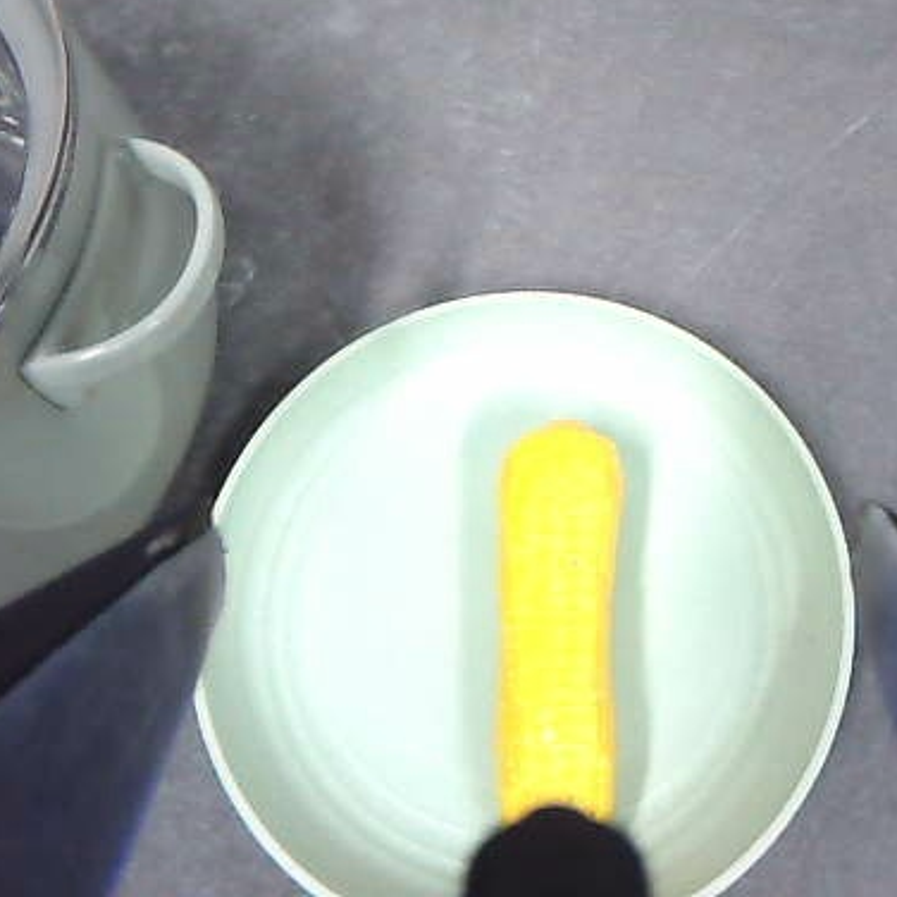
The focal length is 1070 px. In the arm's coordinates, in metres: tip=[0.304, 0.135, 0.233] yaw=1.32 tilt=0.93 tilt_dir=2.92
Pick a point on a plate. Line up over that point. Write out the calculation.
Plate: at (354, 540)
Spot straight below the gripper: (554, 784)
Gap right in the image ≈ -0.067 m
Gap up in the image ≈ 0.080 m
Image right, in the arm's axes = (cos(yaw), sin(yaw)) = (cos(1.32), sin(1.32)) = (0.248, 0.969)
Image up, in the arm's axes = (-sin(yaw), cos(yaw)) = (-0.969, 0.248)
Move = gap right × image right + gap up × image up = -0.067 × (0.248, 0.969) + 0.080 × (-0.969, 0.248) = (-0.094, -0.045) m
Target = tip + move = (0.304, 0.135) + (-0.094, -0.045) = (0.210, 0.090) m
Distance to move = √((-0.094)² + (-0.045)²) = 0.104 m
Lined up before the move (within 0.02 m)? 0.104 ≥ 0.02, so no
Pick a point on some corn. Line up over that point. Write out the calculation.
Corn: at (564, 611)
Spot straight below the gripper: (554, 784)
Gap right in the image ≈ 0.003 m
Gap up in the image ≈ 0.044 m
Image right, in the arm's axes = (cos(yaw), sin(yaw)) = (cos(1.32), sin(1.32)) = (0.248, 0.969)
Image up, in the arm's axes = (-sin(yaw), cos(yaw)) = (-0.969, 0.248)
Move = gap right × image right + gap up × image up = 0.003 × (0.248, 0.969) + 0.044 × (-0.969, 0.248) = (-0.042, 0.014) m
Target = tip + move = (0.304, 0.135) + (-0.042, 0.014) = (0.262, 0.149) m
Distance to move = √((-0.042)² + 0.014²) = 0.044 m
Lined up before the move (within 0.02 m)? 0.044 ≥ 0.02, so no
